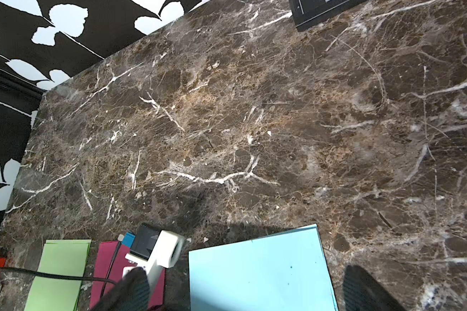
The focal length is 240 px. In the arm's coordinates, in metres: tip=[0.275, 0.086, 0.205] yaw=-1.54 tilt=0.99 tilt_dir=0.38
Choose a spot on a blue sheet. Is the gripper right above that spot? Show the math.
Blue sheet: at (261, 292)
Where the gripper would land: (329, 266)
Error right in the picture ≈ -0.079 m
Error up in the picture ≈ -0.027 m
Picture right, in the arm's axes = (cos(yaw), sin(yaw)) = (cos(-1.54), sin(-1.54)) = (0.031, -1.000)
Picture up, in the arm's axes = (-sin(yaw), cos(yaw)) = (1.000, 0.031)
Move = error right * picture right + error up * picture up = -0.079 * (0.031, -1.000) + (-0.027) * (1.000, 0.031) = (-0.029, 0.078) m
Target = tip + move = (0.275, 0.086) + (-0.029, 0.078) = (0.246, 0.164) m
Distance to move = sqrt((-0.029)^2 + 0.078^2) = 0.083 m
Lined up (within 0.02 m)? 0.083 >= 0.02, so no
